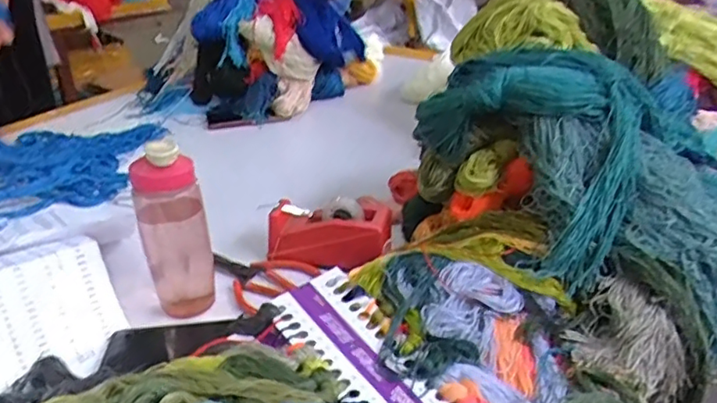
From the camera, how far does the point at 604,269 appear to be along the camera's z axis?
2.024ft

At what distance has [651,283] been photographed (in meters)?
0.595

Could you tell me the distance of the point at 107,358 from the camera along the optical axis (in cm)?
59.6

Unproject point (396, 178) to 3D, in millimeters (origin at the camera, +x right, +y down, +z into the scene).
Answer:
(56, -34, 904)

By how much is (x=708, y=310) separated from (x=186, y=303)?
0.553 m

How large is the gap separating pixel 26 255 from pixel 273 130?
0.670 m

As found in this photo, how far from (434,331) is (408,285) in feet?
0.215

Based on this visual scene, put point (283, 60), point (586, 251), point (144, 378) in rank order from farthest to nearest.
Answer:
point (283, 60)
point (586, 251)
point (144, 378)

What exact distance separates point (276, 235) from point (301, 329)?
0.231 meters

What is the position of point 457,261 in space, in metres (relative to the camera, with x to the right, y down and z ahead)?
(0.097, 0.059, 0.602)

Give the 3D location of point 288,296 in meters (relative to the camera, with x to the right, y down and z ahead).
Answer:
(-0.067, 0.091, 0.584)

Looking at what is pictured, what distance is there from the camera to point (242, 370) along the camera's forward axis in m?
0.493

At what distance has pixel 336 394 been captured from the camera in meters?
0.477

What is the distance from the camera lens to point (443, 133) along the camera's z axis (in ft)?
2.330

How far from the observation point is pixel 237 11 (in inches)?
47.34

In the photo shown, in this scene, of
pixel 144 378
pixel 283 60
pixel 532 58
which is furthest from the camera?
pixel 283 60

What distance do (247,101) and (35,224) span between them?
50.7 centimetres

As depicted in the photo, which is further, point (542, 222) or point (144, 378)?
point (542, 222)

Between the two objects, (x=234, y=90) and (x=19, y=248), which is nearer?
(x=19, y=248)

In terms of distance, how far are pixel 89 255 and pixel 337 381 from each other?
32.7 cm

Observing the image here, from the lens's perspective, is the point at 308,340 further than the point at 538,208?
No

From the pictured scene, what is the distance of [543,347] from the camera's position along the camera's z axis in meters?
0.551

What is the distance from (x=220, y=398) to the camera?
46.5 cm
